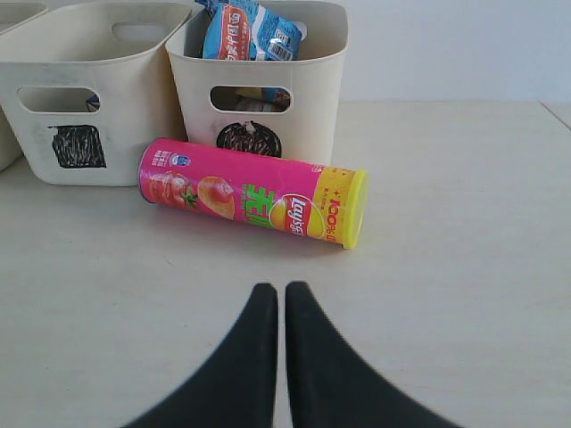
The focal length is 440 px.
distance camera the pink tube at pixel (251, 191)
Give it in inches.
15.2 inches
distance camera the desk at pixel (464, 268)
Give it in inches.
14.9 inches
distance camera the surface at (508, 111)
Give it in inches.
24.9 inches
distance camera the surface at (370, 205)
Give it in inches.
17.8 inches
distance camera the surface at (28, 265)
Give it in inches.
15.2 inches
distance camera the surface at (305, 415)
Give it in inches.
2.5 inches
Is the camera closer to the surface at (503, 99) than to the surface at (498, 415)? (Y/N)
N
